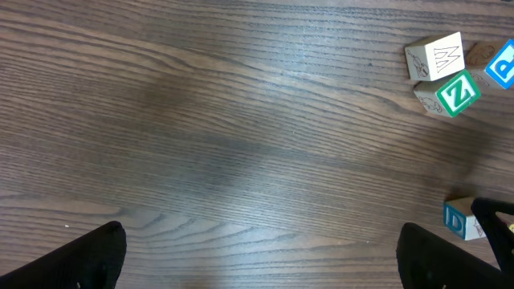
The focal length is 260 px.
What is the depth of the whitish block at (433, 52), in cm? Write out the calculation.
True size: about 3.4 cm
Endpoints: (431, 37), (439, 78)
Size in pixels = sqrt((439 - 431)^2 + (78 - 37)^2) = 42 px
Distance = focal length * true size / size in pixels = 260 * 3.4 / 42 = 21.0 cm
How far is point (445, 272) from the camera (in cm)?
6.7
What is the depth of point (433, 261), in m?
0.071
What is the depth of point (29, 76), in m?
0.220
